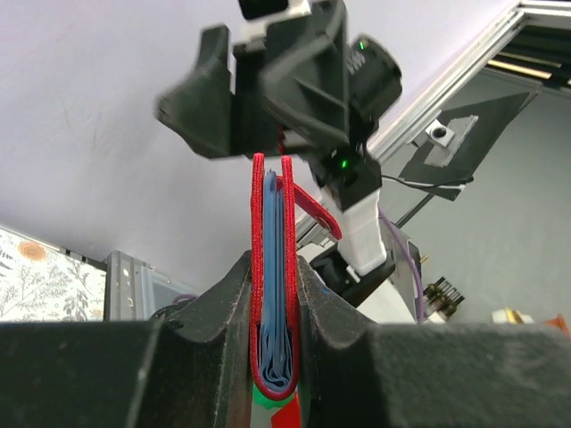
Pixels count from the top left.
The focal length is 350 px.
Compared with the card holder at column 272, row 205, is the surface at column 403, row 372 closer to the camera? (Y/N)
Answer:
Y
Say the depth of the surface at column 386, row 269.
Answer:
54.4 centimetres
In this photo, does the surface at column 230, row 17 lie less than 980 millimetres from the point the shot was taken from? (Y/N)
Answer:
Y
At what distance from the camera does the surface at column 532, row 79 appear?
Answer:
262.2 centimetres
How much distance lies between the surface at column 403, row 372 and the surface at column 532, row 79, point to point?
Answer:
338.9 centimetres
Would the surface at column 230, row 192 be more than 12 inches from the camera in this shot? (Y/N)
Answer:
Y
